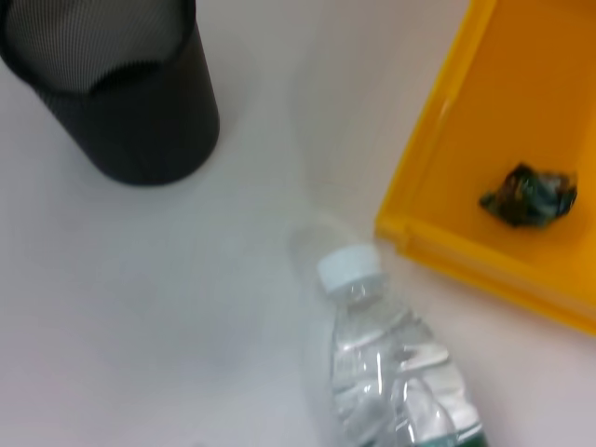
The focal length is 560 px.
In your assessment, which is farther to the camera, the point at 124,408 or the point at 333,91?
the point at 333,91

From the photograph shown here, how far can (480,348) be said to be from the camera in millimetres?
296

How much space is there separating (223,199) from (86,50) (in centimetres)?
10.6

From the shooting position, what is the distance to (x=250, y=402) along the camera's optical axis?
0.284 meters

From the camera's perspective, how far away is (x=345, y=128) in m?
0.335

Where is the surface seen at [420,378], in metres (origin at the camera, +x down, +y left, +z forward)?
(0.071, -0.054, 0.263)

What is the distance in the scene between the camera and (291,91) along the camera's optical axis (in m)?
0.342

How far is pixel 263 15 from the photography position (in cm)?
35.8

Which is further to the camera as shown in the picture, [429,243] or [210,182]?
[210,182]

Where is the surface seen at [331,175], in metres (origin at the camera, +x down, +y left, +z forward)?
(-0.029, -0.016, 0.325)

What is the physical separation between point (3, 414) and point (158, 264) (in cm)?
10.3

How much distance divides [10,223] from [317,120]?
180 mm

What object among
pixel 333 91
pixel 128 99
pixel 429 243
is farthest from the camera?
pixel 333 91

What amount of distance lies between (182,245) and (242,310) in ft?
0.161

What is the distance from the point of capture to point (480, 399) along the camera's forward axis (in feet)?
0.944

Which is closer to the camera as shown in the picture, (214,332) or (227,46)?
(214,332)

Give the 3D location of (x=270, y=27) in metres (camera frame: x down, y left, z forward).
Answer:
(-0.124, 0.021, 0.356)

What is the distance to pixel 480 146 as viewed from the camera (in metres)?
0.333

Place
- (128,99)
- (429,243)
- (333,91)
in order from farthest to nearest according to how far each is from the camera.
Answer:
(333,91) > (429,243) > (128,99)

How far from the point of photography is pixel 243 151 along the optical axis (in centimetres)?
32.8

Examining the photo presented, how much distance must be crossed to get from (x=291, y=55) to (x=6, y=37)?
0.166 meters

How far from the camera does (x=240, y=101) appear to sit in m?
0.339

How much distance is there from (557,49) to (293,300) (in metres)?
0.228
